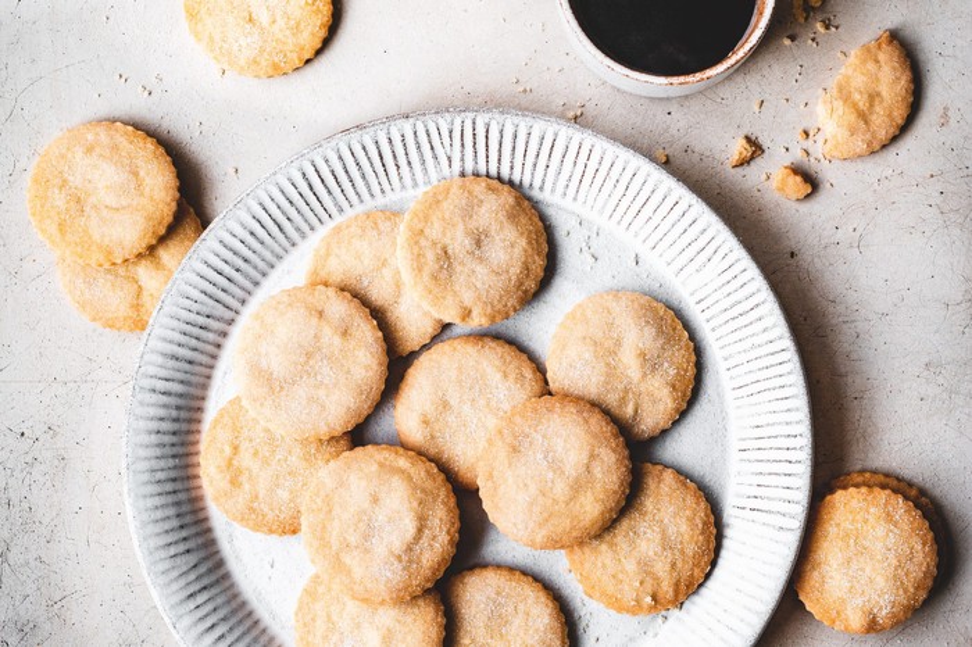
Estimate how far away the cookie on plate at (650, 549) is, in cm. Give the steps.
Edges: (698, 486), (596, 602)
Actual span: about 6.0 cm
Apparent span = sqrt((698 - 596)^2 + (602 - 486)^2) = 154 px
Focal length: about 1330 px
Depth = focal length * actual span / apparent span = 1330 * 6.0 / 154 = 51.8 cm
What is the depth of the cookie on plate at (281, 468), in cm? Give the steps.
Edges: (220, 408), (348, 450)
Actual span: about 5.3 cm
Apparent span = sqrt((348 - 220)^2 + (450 - 408)^2) = 135 px
Depth = focal length * actual span / apparent span = 1330 * 5.3 / 135 = 52.2 cm
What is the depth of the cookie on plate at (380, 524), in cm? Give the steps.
Edges: (301, 524), (460, 524)
Actual span: about 6.1 cm
Apparent span = 460 - 301 = 159 px
Depth = focal length * actual span / apparent span = 1330 * 6.1 / 159 = 51.0 cm
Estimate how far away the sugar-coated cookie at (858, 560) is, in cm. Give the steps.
Edges: (867, 487), (867, 634)
Actual span: about 5.8 cm
Apparent span = 634 - 487 = 147 px
Depth = focal length * actual span / apparent span = 1330 * 5.8 / 147 = 52.5 cm
